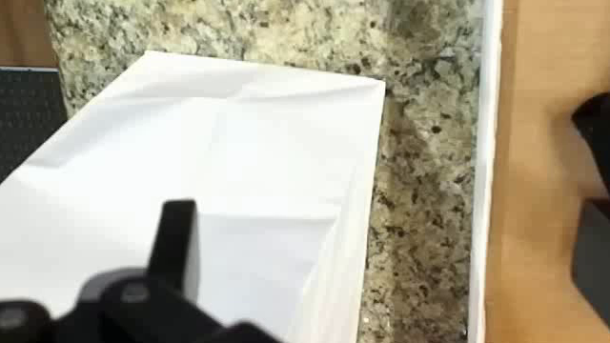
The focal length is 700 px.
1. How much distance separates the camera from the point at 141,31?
Approximately 421 millimeters
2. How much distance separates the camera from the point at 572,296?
Approximately 455 millimeters
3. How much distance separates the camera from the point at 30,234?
Approximately 269 millimeters
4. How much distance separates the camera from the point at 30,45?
Approximately 1438 millimeters
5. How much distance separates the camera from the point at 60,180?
Approximately 298 millimeters
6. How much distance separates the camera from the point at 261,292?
Approximately 243 millimeters
